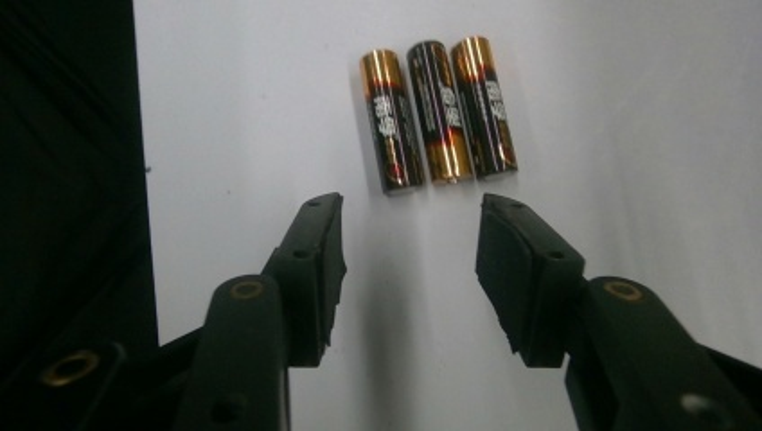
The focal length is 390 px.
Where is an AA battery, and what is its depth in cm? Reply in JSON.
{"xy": [493, 155], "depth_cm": 13.2}
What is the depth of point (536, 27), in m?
0.15
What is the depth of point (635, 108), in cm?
14.9
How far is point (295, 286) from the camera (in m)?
0.07
